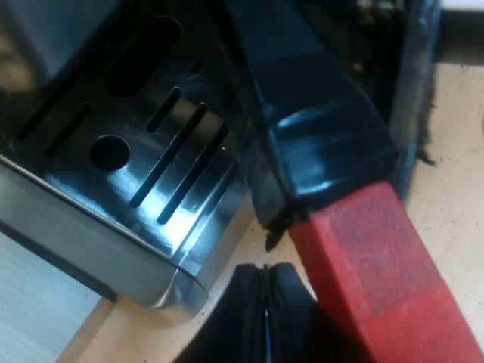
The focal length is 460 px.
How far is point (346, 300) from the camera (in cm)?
8.2
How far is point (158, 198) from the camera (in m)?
0.222
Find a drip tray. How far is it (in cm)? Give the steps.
Location: (123, 187)
Endpoints: (98, 42), (140, 303)
Size in pixels = √((140 - 98)² + (303 - 42)²) = 264 px
True size ≈ 13.6 cm
Distance from the camera = focal length · true size / size in pixels = 460 · 13.6 / 264 = 23.7 cm
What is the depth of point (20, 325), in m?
0.203
